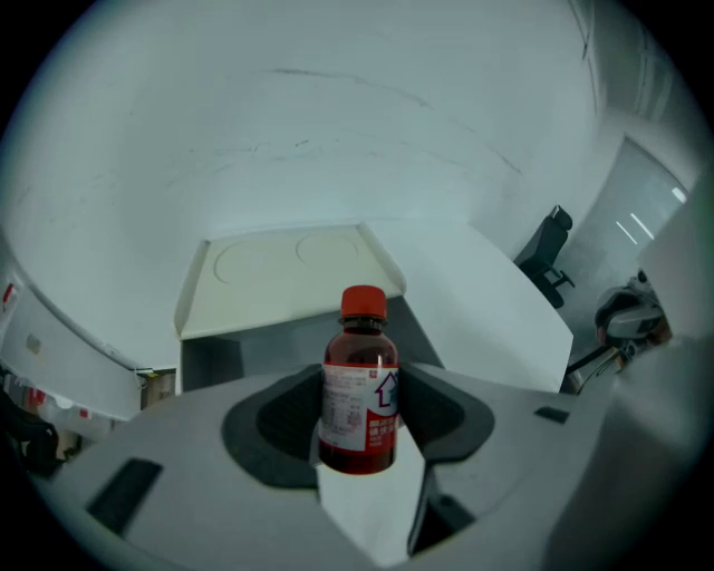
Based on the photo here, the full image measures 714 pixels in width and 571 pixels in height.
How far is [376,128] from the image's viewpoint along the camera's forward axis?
0.267m

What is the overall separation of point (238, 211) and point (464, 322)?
18.53 inches

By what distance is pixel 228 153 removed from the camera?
0.652 feet

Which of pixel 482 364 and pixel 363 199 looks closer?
pixel 482 364

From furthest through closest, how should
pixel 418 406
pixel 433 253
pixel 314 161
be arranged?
pixel 433 253, pixel 314 161, pixel 418 406

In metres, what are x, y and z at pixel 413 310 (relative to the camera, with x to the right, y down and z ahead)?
(0.083, 0.040, 0.246)

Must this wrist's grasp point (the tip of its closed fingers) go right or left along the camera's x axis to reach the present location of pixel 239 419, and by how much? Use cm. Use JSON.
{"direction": "left", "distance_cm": 4.4}

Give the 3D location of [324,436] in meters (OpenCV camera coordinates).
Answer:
(-0.019, 0.085, 0.074)

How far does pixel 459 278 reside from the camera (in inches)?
12.98

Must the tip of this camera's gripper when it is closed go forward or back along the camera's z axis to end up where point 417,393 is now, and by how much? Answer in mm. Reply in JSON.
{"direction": "back", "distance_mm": 41}

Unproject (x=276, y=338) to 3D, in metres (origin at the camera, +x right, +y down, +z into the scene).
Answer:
(-0.095, 0.063, 0.178)

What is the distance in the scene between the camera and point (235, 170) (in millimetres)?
226

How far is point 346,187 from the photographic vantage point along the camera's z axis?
34.3 cm

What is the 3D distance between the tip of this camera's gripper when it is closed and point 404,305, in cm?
14.3

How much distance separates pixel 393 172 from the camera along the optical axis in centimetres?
35.5

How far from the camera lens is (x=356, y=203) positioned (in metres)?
0.380

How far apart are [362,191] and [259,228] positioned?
244mm

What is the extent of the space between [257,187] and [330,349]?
333mm

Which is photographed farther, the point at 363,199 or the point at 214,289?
the point at 363,199

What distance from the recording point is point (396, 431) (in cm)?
7.9

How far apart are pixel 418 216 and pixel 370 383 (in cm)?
52.5

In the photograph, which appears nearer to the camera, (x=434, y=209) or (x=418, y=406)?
(x=418, y=406)

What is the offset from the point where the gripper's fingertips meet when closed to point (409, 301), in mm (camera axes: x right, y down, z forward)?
(72, -26, 146)

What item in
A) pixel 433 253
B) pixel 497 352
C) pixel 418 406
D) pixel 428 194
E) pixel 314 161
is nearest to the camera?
pixel 418 406

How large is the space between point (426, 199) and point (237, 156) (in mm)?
481

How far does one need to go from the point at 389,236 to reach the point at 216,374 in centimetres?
38.1

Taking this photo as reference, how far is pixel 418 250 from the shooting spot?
1.186 feet
